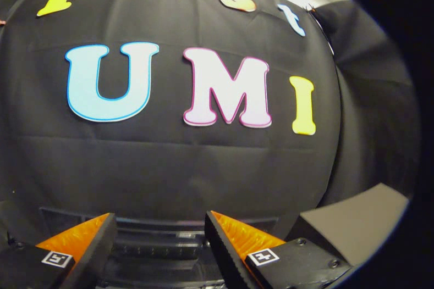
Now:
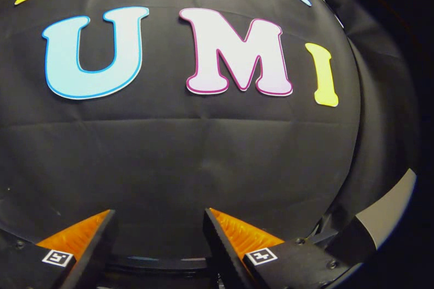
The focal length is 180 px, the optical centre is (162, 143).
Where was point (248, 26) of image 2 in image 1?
[239, 65]
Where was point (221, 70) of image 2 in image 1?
[212, 106]
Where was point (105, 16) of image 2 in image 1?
[122, 48]
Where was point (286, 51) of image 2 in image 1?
[270, 87]
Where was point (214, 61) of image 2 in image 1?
[207, 98]
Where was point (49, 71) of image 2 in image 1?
[71, 93]
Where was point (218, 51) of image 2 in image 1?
[211, 89]
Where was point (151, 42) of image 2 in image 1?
[158, 79]
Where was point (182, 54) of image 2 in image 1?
[183, 89]
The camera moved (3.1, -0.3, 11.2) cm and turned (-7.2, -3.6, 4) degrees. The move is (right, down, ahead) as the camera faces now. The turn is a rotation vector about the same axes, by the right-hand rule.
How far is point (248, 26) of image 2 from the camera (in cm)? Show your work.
In image 1: (239, 65)
Lens distortion: too large to triangulate
Estimated depth ≈ 39.1 cm
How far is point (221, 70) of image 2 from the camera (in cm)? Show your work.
In image 1: (212, 106)
Lens distortion: too large to triangulate
Estimated depth ≈ 42.7 cm
